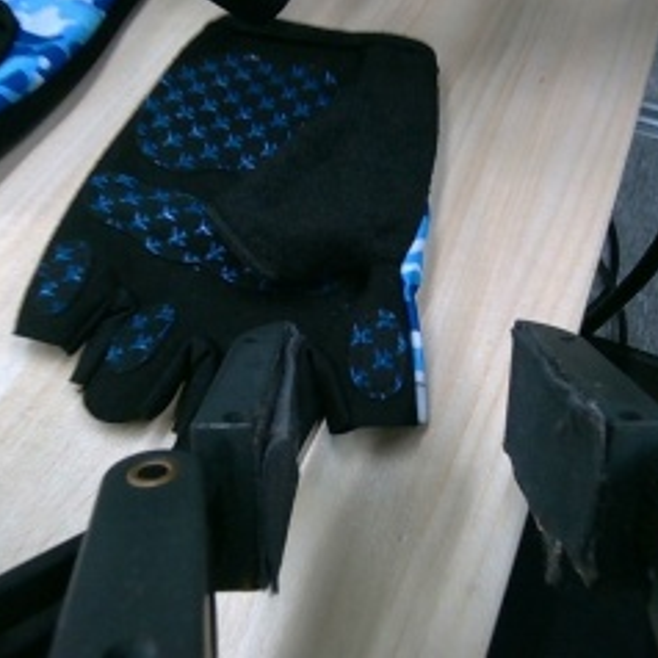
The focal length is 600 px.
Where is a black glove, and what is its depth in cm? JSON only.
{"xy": [244, 222], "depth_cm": 13.3}
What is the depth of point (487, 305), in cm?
14.1
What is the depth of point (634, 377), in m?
0.312
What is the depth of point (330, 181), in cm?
14.1
